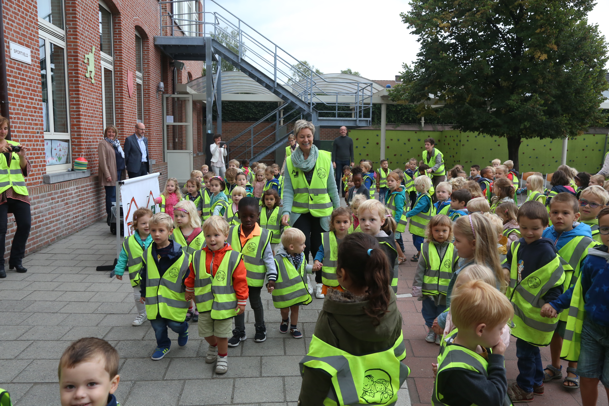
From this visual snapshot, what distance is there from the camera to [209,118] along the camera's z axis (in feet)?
47.6

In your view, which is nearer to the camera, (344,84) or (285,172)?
(285,172)

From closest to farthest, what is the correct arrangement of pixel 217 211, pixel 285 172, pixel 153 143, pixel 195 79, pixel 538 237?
pixel 538 237 < pixel 285 172 < pixel 217 211 < pixel 153 143 < pixel 195 79

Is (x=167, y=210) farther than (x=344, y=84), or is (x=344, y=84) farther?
(x=344, y=84)

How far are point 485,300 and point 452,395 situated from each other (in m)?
0.43

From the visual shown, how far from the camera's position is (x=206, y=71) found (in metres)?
15.3

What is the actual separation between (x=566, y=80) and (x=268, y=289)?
52.1 ft

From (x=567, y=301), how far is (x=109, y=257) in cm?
637

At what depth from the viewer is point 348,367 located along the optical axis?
6.59ft

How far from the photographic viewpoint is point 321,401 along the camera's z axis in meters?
2.02

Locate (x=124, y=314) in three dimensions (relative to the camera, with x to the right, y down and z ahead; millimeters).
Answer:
(-1909, 1189, 4855)

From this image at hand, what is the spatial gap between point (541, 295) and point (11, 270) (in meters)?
6.55

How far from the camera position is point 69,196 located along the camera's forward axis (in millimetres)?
8578

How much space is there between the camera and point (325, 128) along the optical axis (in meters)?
26.8

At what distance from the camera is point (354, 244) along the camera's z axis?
2.02 meters

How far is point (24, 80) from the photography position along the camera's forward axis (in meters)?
7.27

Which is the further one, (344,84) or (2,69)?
(344,84)

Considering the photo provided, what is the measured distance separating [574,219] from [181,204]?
3648mm

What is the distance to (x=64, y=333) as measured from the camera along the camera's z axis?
4336 millimetres

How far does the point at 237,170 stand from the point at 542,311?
5628mm

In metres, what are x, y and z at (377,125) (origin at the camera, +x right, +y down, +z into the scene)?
(4.01, -4.27, 25.27)

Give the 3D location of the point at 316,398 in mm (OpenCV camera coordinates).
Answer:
(54, 862, 2016)

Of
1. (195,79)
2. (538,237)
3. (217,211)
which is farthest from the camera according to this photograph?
(195,79)
